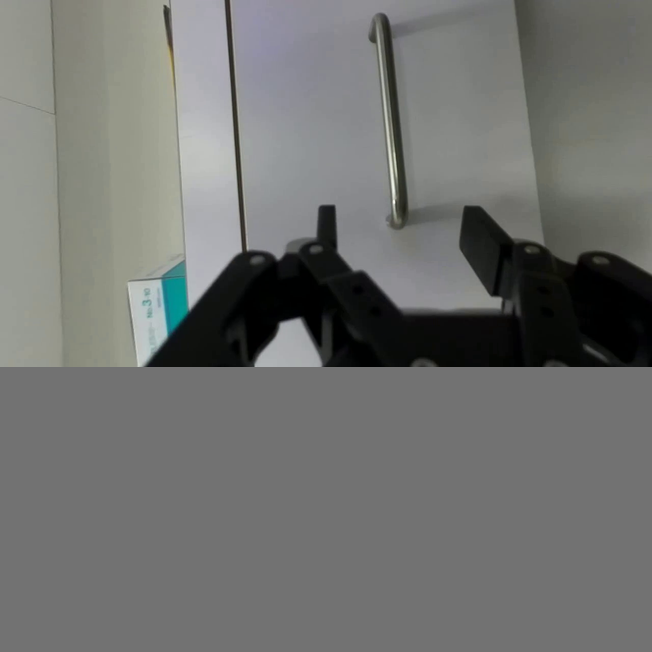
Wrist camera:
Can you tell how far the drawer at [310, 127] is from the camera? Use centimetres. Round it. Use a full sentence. Relative to the camera, the drawer at [310, 127] sits at a depth of 20 cm.
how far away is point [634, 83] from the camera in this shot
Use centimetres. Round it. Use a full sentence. The camera sees point [634, 83] at a depth of 24 cm.
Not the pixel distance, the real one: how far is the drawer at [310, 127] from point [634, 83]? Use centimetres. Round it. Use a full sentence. Point [634, 83] lies at a distance from the drawer at [310, 127] of about 21 cm.
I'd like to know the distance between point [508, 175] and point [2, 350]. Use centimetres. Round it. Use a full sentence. Point [2, 350] lies at a distance from point [508, 175] of about 89 cm.
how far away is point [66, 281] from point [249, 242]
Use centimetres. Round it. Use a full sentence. A string stretched from point [249, 242] to point [66, 281] would measure 83 cm.
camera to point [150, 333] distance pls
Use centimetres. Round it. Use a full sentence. In camera coordinates, point [150, 333] has a depth of 26 cm.
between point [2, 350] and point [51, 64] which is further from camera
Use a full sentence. Ranking point [2, 350] and point [51, 64] by depth, the farther comes out as point [51, 64].
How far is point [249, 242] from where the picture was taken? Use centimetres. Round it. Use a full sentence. Point [249, 242] sits 20 cm from the camera.
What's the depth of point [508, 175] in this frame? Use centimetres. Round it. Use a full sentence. The distance from the camera to point [508, 175] is 19 cm.
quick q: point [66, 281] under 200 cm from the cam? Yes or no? yes
